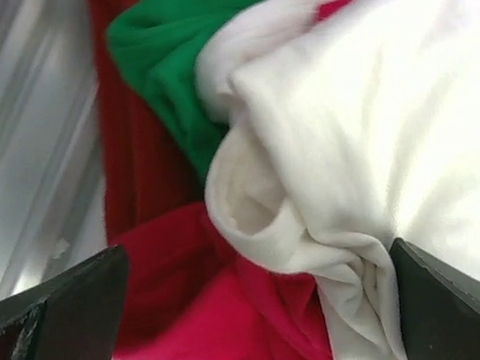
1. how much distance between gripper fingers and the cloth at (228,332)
27 mm
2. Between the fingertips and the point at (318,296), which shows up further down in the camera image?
the point at (318,296)
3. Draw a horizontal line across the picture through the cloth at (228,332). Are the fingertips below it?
no
